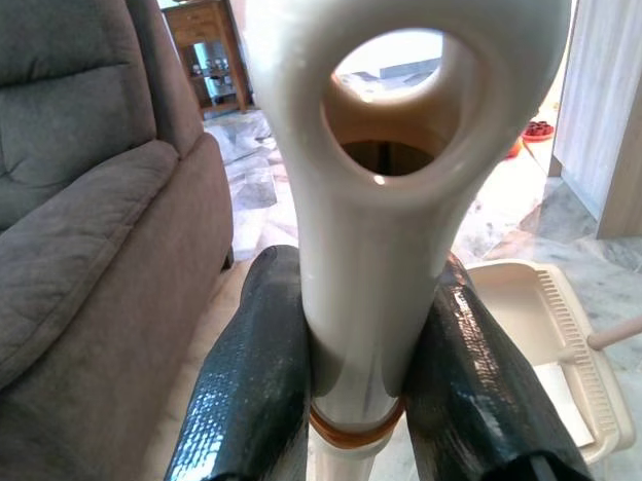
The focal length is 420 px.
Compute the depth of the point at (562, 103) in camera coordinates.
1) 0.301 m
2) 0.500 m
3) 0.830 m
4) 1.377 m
4
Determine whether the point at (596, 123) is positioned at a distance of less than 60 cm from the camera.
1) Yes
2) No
2
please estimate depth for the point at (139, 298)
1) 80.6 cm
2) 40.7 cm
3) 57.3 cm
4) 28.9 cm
1
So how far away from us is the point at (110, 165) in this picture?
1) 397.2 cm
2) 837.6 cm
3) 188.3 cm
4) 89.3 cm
4
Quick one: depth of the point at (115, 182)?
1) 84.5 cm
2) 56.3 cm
1
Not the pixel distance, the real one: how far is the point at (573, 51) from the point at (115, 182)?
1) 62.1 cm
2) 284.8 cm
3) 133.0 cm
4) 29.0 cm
3
